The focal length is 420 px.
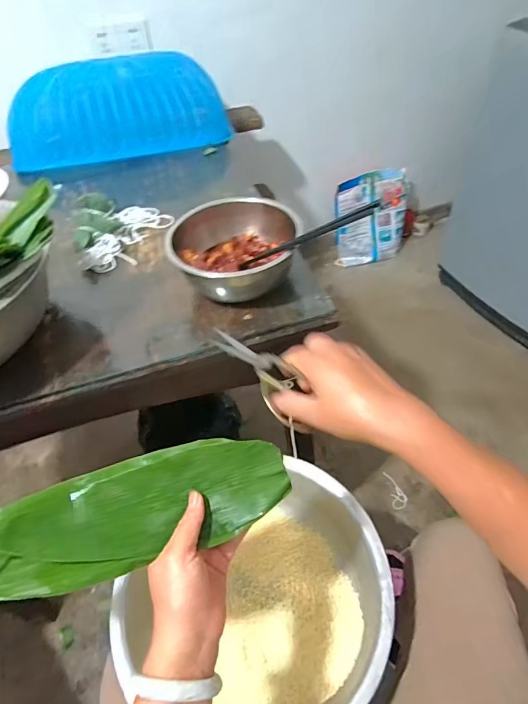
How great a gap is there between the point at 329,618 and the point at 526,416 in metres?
1.02

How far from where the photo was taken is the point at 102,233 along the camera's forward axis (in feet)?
2.31

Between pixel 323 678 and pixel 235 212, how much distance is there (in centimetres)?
63.6

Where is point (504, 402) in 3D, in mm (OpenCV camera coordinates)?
(769, 163, 1336)

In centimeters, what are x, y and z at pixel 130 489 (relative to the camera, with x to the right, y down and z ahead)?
(-12.8, 13.2, 40.1)

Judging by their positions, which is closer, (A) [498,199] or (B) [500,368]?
(B) [500,368]

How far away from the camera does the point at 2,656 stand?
3.263 feet

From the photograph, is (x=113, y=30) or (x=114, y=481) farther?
(x=113, y=30)

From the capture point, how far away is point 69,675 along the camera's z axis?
3.253ft

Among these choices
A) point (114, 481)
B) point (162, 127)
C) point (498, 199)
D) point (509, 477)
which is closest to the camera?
point (509, 477)

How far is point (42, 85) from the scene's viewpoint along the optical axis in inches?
33.83

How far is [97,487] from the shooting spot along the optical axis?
394 millimetres

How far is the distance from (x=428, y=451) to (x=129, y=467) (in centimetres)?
27.6

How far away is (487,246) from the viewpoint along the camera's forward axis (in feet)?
6.34

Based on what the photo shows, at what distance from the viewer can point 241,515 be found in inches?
16.01

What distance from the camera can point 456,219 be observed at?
2.02 meters

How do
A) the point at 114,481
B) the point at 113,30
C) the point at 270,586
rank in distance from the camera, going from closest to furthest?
the point at 114,481 < the point at 270,586 < the point at 113,30

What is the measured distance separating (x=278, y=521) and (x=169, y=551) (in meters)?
0.38

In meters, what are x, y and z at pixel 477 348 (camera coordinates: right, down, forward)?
(0.820, -0.013, 1.604)

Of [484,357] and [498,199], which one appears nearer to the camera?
[484,357]

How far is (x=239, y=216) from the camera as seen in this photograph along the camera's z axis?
629 mm

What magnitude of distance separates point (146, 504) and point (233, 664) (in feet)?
1.04

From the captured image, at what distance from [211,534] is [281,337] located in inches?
10.60
